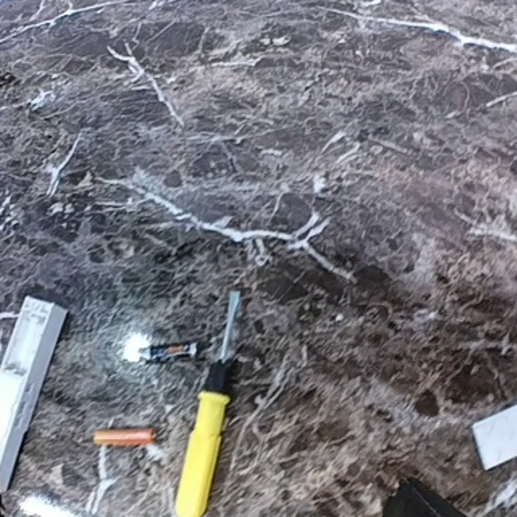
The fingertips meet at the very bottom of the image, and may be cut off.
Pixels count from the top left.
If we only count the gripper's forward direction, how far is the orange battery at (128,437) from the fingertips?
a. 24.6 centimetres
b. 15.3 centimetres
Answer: b
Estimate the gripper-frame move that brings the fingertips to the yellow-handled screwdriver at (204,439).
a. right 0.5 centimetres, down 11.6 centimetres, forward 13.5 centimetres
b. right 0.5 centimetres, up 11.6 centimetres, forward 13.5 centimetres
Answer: a
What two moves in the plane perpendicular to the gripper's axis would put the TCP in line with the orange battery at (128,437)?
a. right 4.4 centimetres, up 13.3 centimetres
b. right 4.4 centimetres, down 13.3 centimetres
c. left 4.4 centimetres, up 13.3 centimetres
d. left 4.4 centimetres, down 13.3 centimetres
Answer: d
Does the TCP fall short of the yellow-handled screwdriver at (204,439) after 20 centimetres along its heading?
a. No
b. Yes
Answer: a
